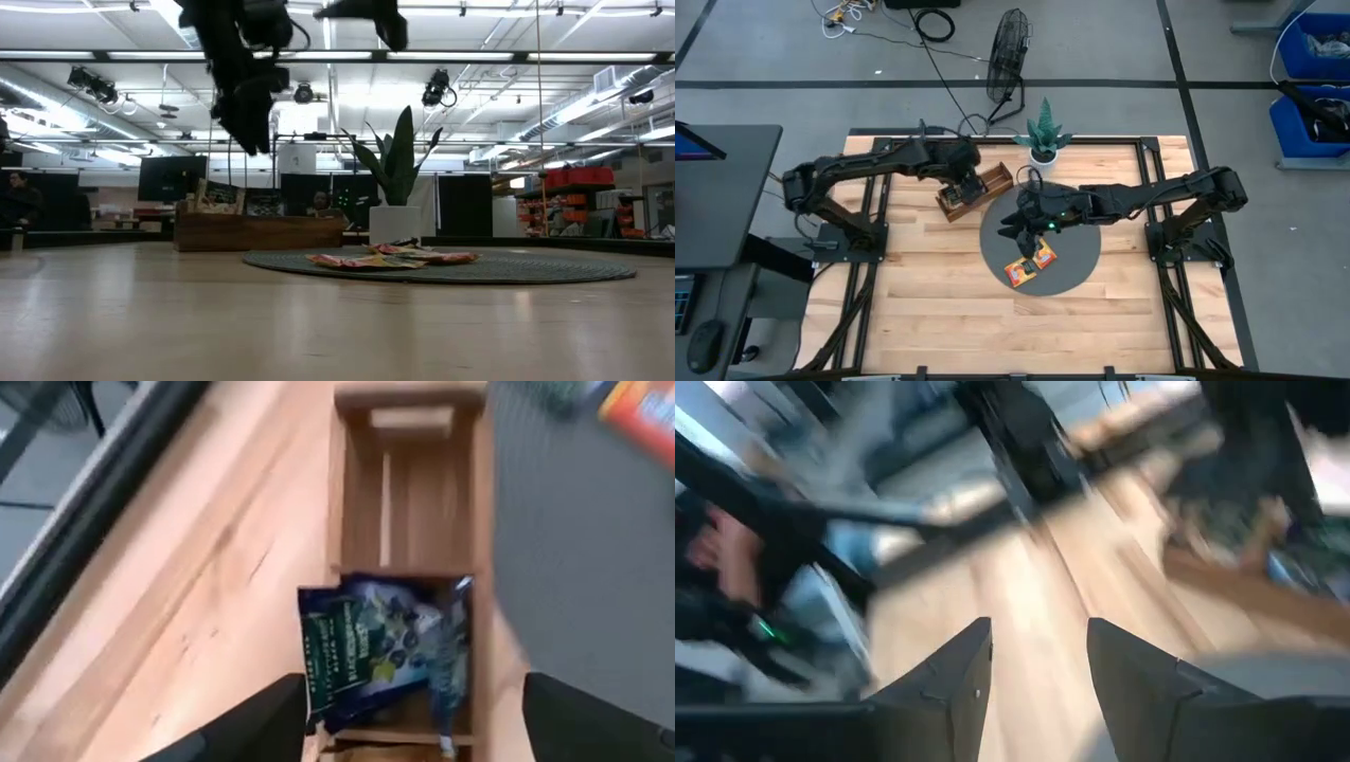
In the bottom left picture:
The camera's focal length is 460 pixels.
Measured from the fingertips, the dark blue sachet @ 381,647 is 10 centimeters away.
